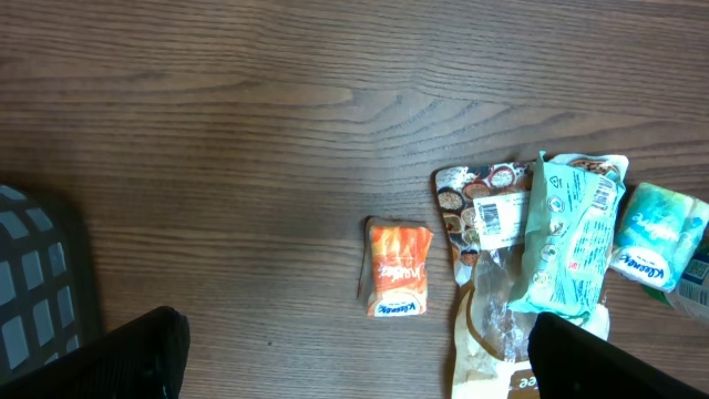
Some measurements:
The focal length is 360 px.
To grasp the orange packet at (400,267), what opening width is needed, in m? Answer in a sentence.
The true width of the orange packet at (400,267) is 0.051 m.

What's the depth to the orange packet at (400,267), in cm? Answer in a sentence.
The orange packet at (400,267) has a depth from the camera of 27.4 cm.

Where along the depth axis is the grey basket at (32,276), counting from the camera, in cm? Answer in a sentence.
The camera sees the grey basket at (32,276) at a depth of 21.2 cm.

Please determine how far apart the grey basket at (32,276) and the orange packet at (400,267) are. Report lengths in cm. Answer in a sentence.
The estimated distance from the orange packet at (400,267) to the grey basket at (32,276) is 23.5 cm.

